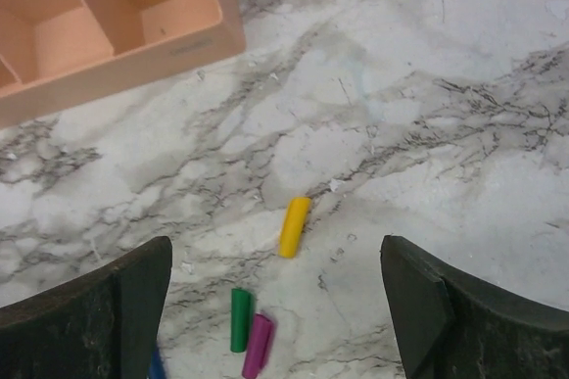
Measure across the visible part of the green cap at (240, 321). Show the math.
Physical size: about 4.1 cm
Endpoints: (240, 352), (242, 289)
Apparent size = sqrt((242 - 240)^2 + (352 - 289)^2) = 63 px
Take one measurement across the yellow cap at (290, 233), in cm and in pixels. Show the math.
Physical size: about 4.1 cm
Endpoints: (284, 255), (302, 196)
Apparent size = sqrt((302 - 284)^2 + (255 - 196)^2) = 62 px
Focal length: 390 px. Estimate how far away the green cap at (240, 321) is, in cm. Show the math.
Distance = focal length * physical size / apparent size = 390 * 4.1 / 63 = 25.4 cm
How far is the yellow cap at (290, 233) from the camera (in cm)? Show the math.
Distance = focal length * physical size / apparent size = 390 * 4.1 / 62 = 25.8 cm
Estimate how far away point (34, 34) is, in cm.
29.9
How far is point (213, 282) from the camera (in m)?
0.27
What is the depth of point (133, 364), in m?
0.11
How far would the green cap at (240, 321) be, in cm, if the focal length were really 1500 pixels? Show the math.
Distance = focal length * physical size / apparent size = 1500 * 4.1 / 63 = 97.6 cm
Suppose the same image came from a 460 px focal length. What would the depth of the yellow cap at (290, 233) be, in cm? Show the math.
Distance = focal length * physical size / apparent size = 460 * 4.1 / 62 = 30.4 cm
